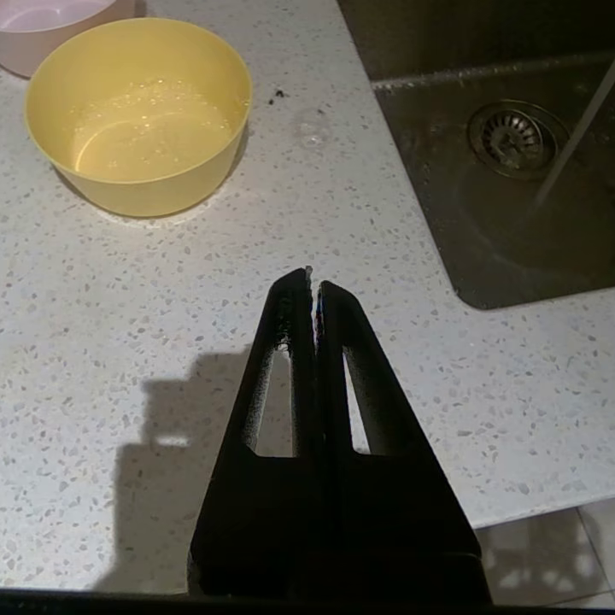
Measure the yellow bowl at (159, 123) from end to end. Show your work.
Actual size ≈ 12.0 cm
Opposite edges: (73, 38), (220, 184)
Size in pixels = √((220 - 73)² + (184 - 38)²) = 207 px
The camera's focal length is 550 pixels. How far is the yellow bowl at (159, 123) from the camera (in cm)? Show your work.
Distance = focal length × actual size / size in pixels = 550 × 12.0 / 207 = 31.9 cm
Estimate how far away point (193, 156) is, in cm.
32.6
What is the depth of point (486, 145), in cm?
61.6
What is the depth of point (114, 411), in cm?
26.6
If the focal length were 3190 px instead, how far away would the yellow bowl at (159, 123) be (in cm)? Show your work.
Distance = focal length × actual size / size in pixels = 3190 × 12.0 / 207 = 184.9 cm
